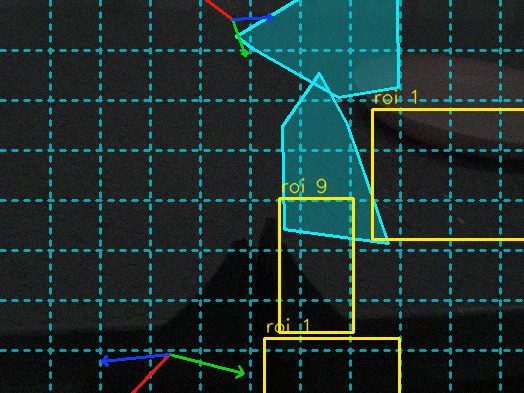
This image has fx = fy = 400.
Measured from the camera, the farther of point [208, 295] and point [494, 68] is point [494, 68].
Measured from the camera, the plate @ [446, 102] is 0.40 m away.
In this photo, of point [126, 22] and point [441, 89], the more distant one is point [126, 22].
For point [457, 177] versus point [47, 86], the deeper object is point [47, 86].
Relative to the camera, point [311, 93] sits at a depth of 0.41 m.
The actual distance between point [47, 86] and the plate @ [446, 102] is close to 0.39 m.
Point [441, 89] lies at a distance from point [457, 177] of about 0.17 m.
